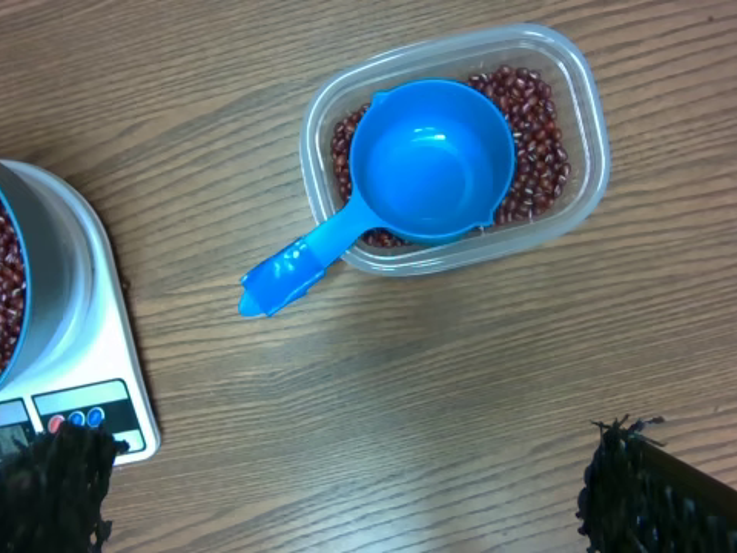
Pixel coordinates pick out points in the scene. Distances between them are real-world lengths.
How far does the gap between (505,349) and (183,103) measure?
0.914ft

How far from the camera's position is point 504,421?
35.0 centimetres

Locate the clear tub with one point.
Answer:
[576, 92]

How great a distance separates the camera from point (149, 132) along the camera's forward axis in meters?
0.34

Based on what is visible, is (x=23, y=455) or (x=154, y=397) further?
(x=154, y=397)

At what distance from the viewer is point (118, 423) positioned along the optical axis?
13.20 inches

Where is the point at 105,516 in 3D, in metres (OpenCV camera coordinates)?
(-0.194, 0.177, 0.359)

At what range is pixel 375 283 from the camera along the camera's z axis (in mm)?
344

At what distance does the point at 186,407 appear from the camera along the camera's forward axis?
35.2cm

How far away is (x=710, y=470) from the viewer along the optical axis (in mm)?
351

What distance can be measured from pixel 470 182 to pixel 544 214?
4.8 cm

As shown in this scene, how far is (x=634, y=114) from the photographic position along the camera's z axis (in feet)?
1.09

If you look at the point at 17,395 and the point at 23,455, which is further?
the point at 17,395

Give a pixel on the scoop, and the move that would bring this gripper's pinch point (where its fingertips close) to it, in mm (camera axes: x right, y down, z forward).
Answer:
(427, 160), offset (39, -106, 212)

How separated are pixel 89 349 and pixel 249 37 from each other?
9.27 inches

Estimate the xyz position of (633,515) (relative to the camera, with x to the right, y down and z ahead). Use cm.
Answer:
(4.5, 4.0, 8.5)

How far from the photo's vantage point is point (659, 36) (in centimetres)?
33.0

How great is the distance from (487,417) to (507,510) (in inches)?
2.75

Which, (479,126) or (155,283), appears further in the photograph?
(155,283)
